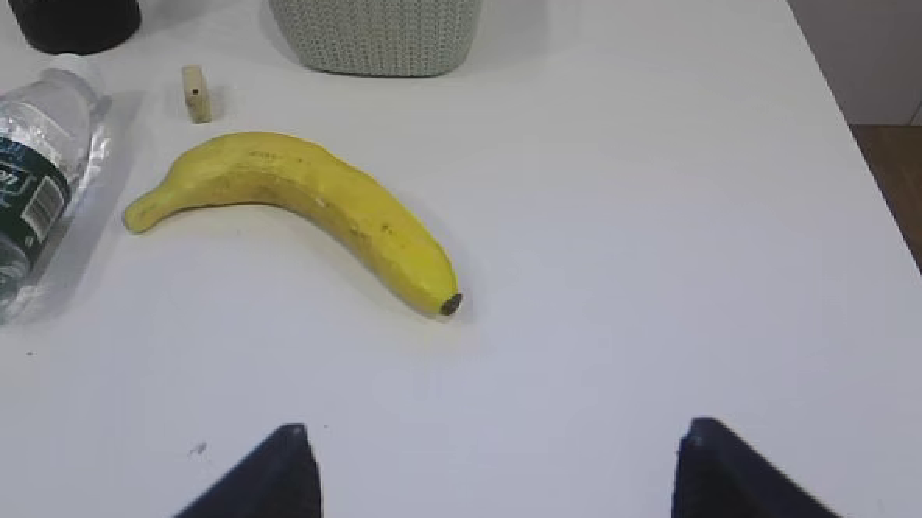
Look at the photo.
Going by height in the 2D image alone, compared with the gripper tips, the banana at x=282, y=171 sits higher.
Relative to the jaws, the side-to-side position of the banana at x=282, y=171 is 11.1 cm left.
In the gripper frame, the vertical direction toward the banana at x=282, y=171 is down.
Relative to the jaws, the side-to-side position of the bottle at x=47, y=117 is 23.7 cm left.
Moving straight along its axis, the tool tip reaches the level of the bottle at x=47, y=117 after 32.6 cm.
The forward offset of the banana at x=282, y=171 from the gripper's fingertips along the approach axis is 31.4 cm.
